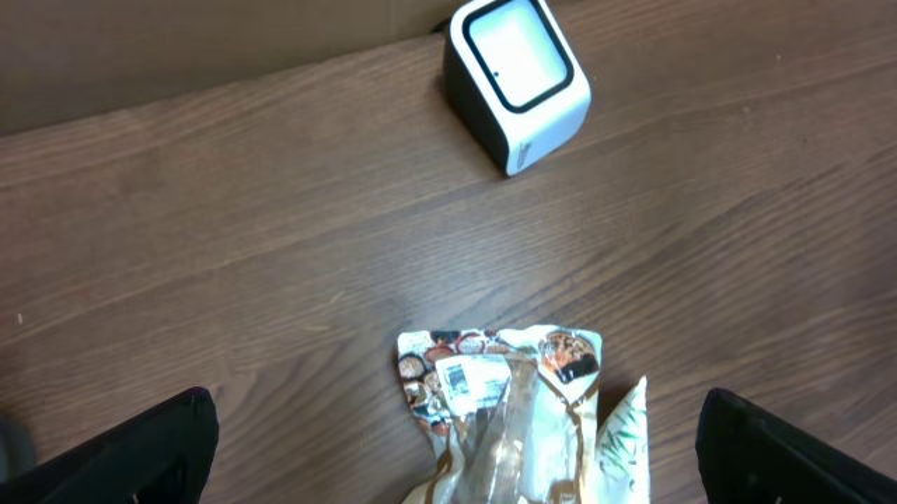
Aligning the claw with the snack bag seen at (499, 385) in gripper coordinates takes 3.4 cm right and 14.7 cm down.
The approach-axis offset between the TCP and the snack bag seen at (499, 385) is 17.1 cm.
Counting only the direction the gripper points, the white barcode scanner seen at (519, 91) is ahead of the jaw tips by 29.9 cm.
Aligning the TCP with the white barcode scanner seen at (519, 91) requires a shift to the right.
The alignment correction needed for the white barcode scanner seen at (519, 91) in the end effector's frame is 5.3 cm right and 3.0 cm up.
